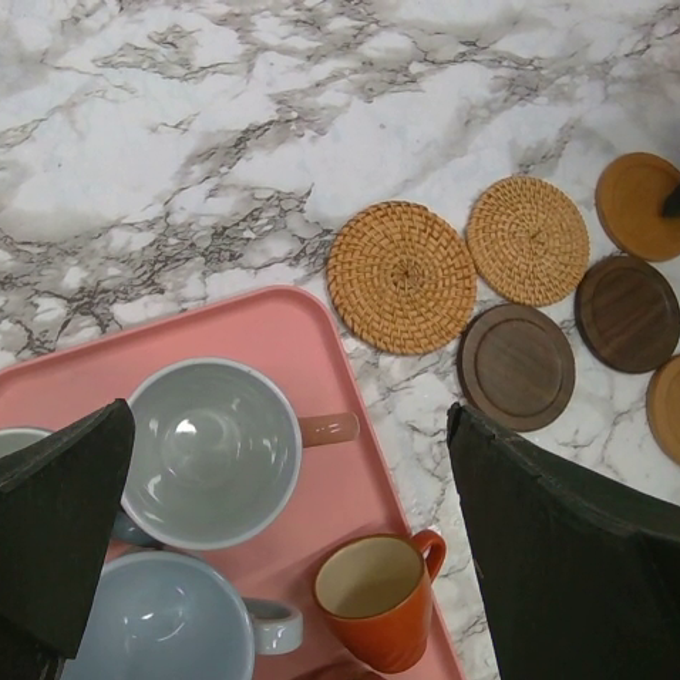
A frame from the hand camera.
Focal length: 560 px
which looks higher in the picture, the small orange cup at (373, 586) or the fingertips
In the picture, the fingertips appear higher than the small orange cup at (373, 586).
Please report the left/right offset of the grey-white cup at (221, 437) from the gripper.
That's 4.3 centimeters left.
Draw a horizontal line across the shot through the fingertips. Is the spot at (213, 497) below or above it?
In the shot, the spot at (213, 497) is below the fingertips.
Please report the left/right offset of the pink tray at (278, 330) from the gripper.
That's 1.5 centimeters left.
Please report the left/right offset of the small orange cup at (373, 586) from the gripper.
That's 4.1 centimeters right.
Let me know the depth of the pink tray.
Estimated at 35.7 centimeters.
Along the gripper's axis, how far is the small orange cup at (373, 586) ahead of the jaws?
1.7 centimeters ahead.
